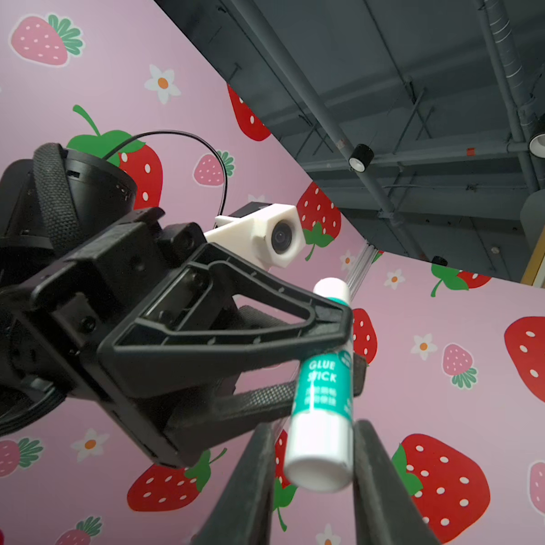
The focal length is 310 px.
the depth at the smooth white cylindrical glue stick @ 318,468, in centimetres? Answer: 7.9cm.
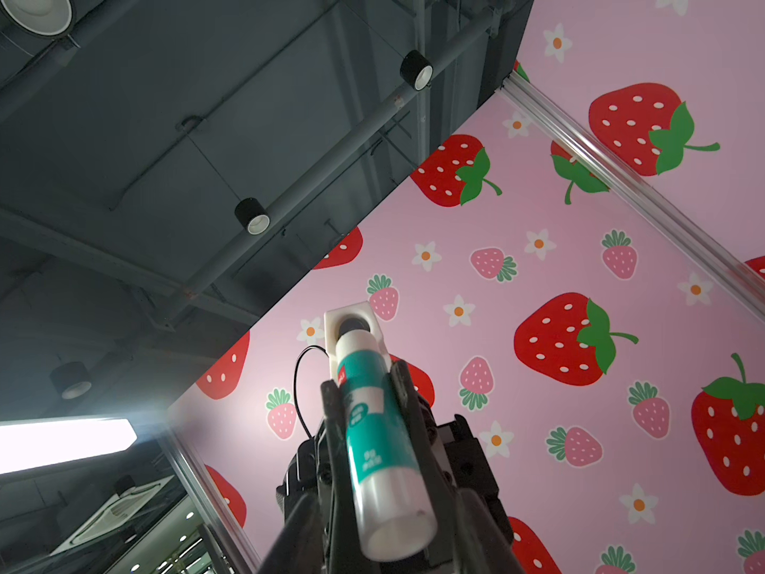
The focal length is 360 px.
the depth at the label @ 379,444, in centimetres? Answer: 9.9cm.
